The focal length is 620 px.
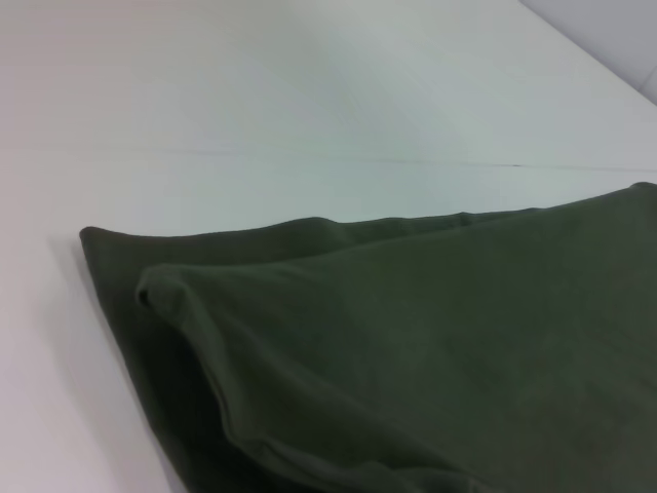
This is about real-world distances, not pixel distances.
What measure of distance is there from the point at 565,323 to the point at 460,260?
7.4cm

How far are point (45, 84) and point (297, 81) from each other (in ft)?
0.675

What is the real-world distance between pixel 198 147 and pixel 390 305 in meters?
0.159

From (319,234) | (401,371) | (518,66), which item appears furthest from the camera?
(518,66)

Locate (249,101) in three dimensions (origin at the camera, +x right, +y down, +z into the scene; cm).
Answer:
(-5.3, -11.1, 46.6)

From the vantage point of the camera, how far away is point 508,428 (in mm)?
306

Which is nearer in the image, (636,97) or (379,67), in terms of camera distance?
(379,67)

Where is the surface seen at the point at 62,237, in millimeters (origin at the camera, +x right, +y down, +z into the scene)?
(-122, -6, 296)

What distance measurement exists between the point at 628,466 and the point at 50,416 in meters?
0.272

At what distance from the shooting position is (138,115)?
1.301 feet

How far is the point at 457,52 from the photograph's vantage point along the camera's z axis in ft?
2.448

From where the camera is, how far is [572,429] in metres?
0.322

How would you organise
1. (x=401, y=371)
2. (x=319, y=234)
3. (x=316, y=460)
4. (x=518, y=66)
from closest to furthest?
(x=316, y=460) < (x=401, y=371) < (x=319, y=234) < (x=518, y=66)

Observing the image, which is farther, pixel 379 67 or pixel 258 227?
pixel 379 67

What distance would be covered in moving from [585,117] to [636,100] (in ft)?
0.681

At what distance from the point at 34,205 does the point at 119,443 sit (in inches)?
5.28

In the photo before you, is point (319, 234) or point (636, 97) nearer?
point (319, 234)

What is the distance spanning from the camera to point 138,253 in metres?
0.303

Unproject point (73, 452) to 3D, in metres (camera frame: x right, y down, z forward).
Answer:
(-0.087, 0.072, 0.223)

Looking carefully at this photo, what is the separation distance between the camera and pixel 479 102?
25.59 inches

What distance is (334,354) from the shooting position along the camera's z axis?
29.7 centimetres

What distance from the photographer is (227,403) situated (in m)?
0.255

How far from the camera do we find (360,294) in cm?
34.1
